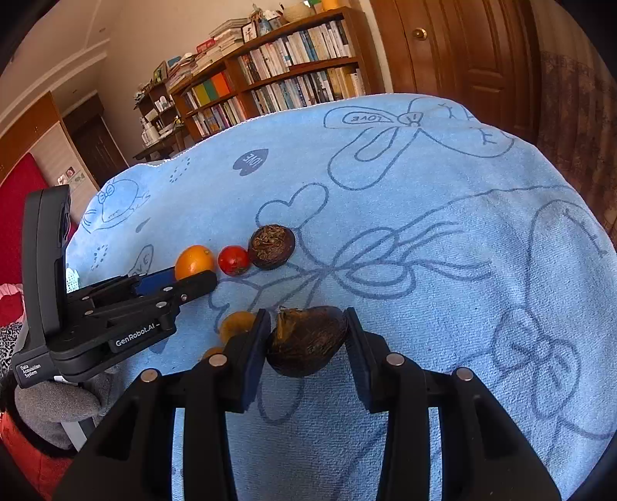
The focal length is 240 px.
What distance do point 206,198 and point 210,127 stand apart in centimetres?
181.0

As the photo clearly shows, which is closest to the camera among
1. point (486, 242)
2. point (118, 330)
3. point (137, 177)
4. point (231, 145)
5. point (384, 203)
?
point (118, 330)

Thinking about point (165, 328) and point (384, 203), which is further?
point (384, 203)

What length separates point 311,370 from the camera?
95 millimetres

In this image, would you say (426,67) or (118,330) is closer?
(118,330)

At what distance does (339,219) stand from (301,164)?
0.12 metres

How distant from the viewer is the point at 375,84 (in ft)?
3.01

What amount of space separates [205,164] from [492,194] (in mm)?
454

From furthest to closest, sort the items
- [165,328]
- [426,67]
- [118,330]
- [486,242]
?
1. [426,67]
2. [486,242]
3. [165,328]
4. [118,330]

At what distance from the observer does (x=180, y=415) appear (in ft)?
0.35

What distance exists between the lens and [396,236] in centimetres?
17.3

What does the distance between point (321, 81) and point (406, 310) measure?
1279 mm

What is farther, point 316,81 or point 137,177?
point 316,81

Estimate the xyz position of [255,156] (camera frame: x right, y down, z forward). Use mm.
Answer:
(-83, -158, 355)

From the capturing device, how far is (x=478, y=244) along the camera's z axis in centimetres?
14.3

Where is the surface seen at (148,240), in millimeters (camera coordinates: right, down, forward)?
(-232, -20, 294)

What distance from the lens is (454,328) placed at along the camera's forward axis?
0.375 ft

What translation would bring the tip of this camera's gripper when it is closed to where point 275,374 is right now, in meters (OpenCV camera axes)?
(-0.020, 0.037, 0.002)

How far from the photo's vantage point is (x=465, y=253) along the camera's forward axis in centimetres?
14.1

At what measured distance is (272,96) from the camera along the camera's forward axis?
121.5 cm

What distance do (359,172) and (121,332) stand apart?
0.25m

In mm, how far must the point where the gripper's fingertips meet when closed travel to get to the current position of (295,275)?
53

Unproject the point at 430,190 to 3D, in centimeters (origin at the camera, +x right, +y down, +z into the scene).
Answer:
(11.4, -5.8, 19.1)

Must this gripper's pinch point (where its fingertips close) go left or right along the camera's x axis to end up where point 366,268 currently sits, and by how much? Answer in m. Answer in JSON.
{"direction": "right", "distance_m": 0.041}

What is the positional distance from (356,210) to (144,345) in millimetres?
189

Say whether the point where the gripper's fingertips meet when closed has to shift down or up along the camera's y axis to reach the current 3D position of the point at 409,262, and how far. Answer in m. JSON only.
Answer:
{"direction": "up", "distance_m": 0.031}

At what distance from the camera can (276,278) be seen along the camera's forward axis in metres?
0.18
